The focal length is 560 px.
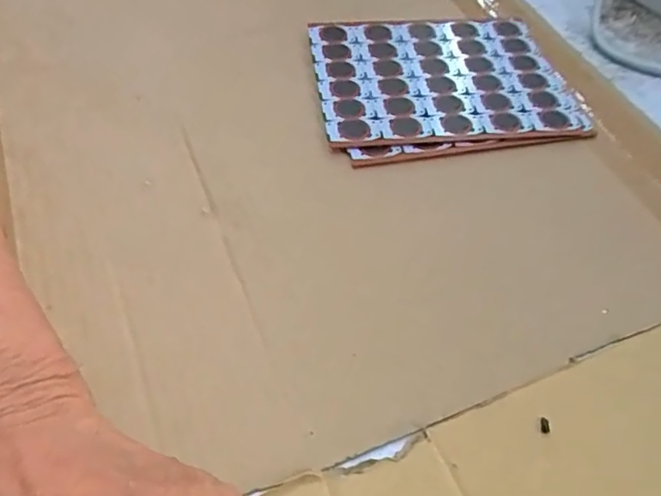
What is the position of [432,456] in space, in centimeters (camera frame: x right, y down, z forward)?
(3.9, 8.1, 21.7)

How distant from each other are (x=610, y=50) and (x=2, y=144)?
1.329ft

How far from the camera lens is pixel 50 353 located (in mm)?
195

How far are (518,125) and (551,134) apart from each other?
2.1 centimetres

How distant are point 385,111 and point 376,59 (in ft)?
0.165

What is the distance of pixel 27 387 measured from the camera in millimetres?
183

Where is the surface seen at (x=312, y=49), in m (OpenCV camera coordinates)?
(-0.011, -0.129, 0.364)

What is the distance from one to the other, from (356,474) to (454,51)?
28.3cm

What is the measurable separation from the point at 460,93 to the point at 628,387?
195mm

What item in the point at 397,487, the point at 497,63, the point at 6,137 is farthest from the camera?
the point at 497,63

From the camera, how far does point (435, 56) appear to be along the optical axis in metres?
0.371

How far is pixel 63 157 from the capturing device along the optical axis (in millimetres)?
294

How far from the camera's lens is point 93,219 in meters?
0.271

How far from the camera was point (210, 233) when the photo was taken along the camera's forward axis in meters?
0.276

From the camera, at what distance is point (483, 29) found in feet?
1.266

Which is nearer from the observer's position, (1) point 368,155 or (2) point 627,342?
(2) point 627,342

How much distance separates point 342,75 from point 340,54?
2.0cm

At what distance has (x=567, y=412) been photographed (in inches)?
9.06

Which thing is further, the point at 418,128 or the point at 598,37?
the point at 598,37

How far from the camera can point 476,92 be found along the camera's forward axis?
13.76 inches

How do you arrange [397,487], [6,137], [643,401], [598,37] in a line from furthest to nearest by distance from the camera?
[598,37], [6,137], [643,401], [397,487]

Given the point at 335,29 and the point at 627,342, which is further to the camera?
the point at 335,29

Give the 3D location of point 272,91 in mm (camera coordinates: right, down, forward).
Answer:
(-38, -103, 368)
